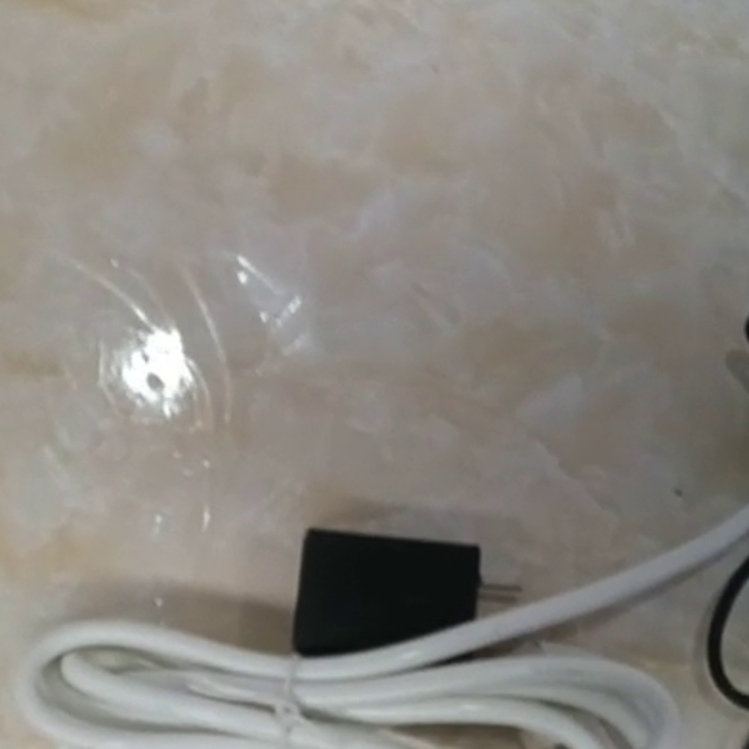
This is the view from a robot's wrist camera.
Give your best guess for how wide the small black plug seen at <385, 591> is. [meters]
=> ~0.028 meters
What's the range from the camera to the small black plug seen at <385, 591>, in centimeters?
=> ~25.8 centimeters
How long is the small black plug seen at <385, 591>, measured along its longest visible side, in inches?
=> ~1.9 inches
